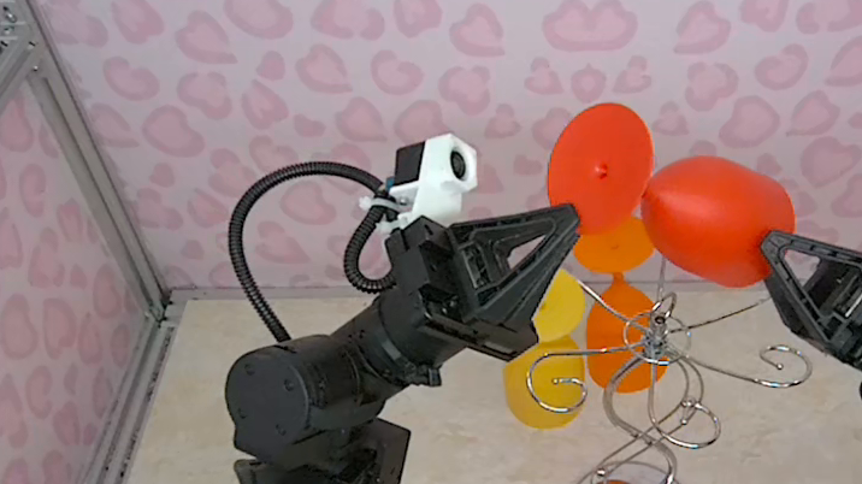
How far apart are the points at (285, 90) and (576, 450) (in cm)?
53.4
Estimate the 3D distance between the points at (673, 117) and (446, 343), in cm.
62.7
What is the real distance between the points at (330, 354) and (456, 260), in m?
0.092
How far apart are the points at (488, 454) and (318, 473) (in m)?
0.496
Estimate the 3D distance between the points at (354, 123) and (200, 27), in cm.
19.3
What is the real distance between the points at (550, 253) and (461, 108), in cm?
59.9
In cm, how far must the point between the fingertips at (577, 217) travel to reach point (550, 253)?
2.7
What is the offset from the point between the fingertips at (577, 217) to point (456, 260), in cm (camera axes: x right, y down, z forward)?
-7.1, 2.4, 1.1
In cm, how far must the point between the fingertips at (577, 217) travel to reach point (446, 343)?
11.0
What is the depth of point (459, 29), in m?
0.984
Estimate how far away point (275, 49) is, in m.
0.993
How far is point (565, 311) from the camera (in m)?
0.759
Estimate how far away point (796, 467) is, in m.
1.053
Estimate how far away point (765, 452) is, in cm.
106.5
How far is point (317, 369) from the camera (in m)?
0.508
